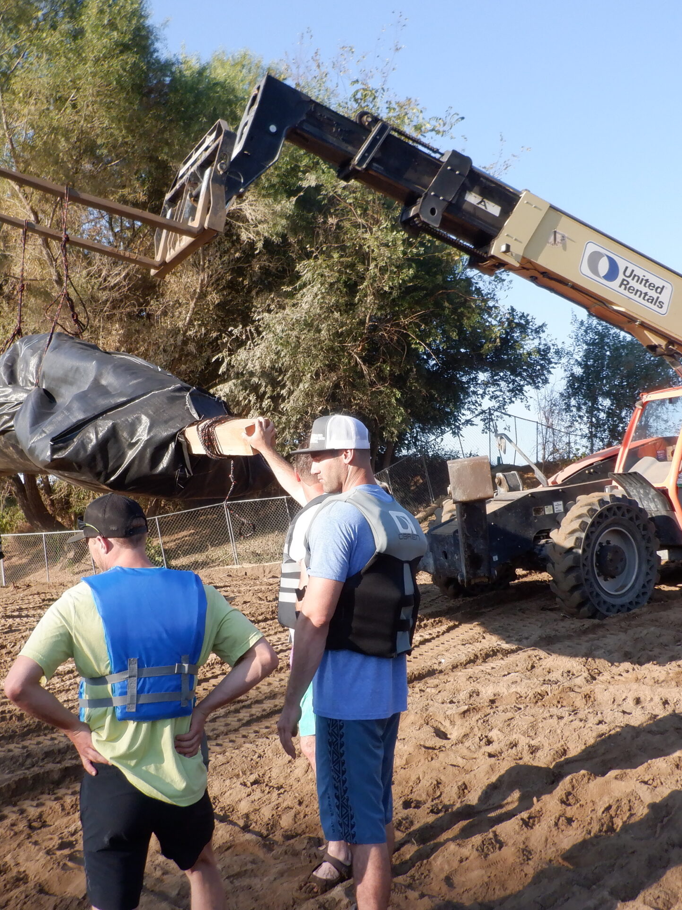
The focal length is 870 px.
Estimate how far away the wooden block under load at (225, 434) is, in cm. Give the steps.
Edges: (184, 431), (258, 453)
Actual size ≈ 37.8 cm
Size in pixels = √((258 − 184)² + (453 − 431)²) = 77 px
Distance from the camera = focal length × actual size / size in pixels = 870 × 37.8 / 77 = 427.1 cm
